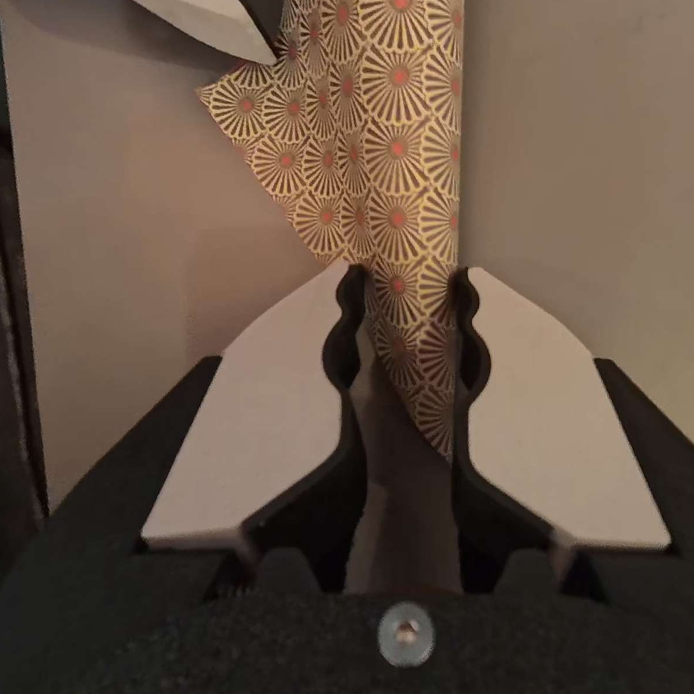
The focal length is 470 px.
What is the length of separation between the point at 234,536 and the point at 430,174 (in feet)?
0.314

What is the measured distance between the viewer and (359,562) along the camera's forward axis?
0.490ft

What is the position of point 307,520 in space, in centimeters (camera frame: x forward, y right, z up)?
(7.1, -0.5, -2.5)

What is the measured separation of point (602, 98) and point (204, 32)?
0.408 feet

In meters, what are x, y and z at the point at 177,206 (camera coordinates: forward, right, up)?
(0.168, -0.057, 0.049)

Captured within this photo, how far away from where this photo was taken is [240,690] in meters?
0.050

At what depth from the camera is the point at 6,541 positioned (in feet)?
0.751

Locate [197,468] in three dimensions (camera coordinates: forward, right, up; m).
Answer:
(0.076, -0.022, -0.018)

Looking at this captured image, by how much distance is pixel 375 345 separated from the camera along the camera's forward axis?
0.148 meters

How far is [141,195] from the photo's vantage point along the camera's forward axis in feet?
0.565

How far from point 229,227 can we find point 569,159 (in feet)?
0.372

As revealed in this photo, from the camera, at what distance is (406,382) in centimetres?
13.9

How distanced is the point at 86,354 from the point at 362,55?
5.26 inches

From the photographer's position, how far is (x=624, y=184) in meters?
0.130

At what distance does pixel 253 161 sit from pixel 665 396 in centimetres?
15.0

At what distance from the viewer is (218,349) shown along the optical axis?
0.163m

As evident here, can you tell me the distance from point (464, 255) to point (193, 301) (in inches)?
3.61

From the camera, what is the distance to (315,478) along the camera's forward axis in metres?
0.072
